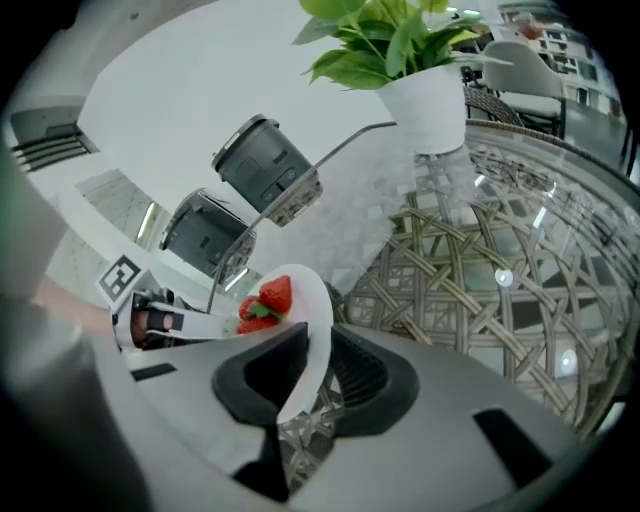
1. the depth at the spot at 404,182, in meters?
The spot at 404,182 sits about 0.163 meters away.
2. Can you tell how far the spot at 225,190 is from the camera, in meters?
1.441 meters or so.
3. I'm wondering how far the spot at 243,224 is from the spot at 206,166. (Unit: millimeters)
About 777 millimeters apart.
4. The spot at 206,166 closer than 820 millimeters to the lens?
No
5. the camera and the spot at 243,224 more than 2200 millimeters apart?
No
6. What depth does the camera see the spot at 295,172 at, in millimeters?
Approximately 1026 millimeters.
